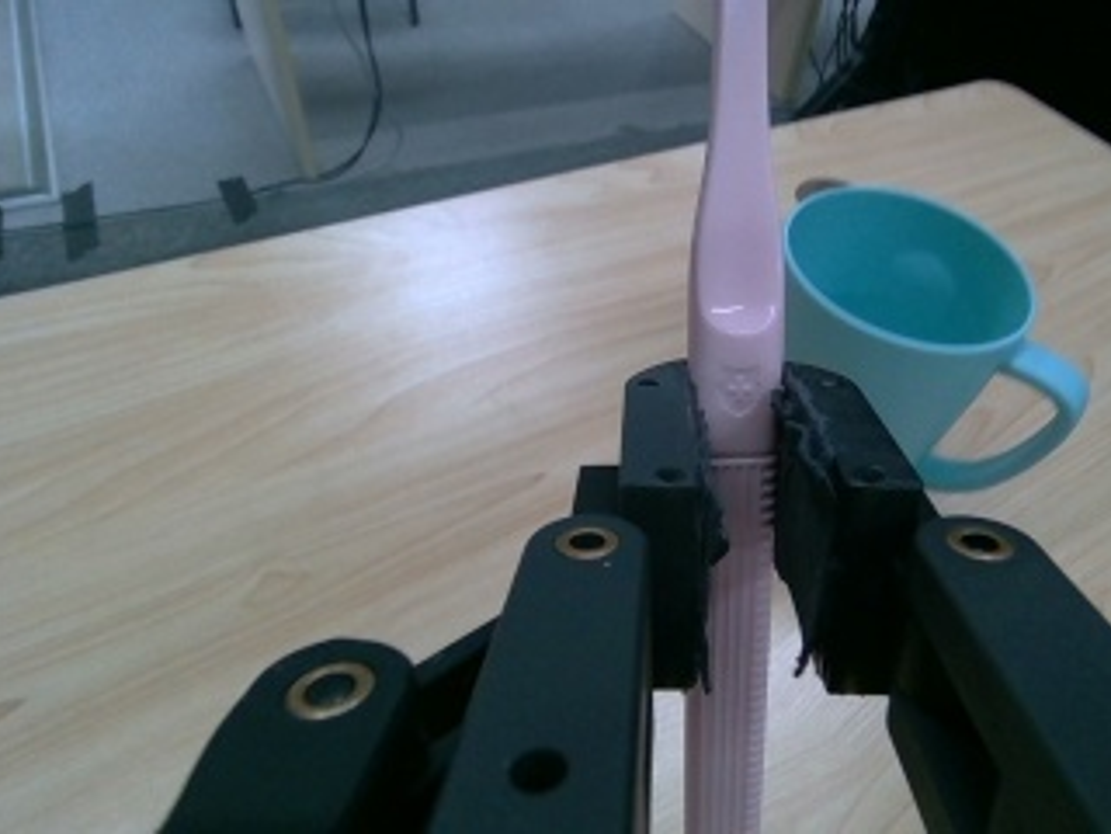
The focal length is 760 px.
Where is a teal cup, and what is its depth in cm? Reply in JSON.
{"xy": [911, 304], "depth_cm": 29.8}
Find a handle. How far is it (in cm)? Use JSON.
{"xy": [1036, 366], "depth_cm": 24.4}
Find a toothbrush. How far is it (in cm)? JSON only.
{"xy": [744, 443], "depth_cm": 9.9}
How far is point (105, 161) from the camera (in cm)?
142.6
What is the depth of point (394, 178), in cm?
150.3
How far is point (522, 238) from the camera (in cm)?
39.7
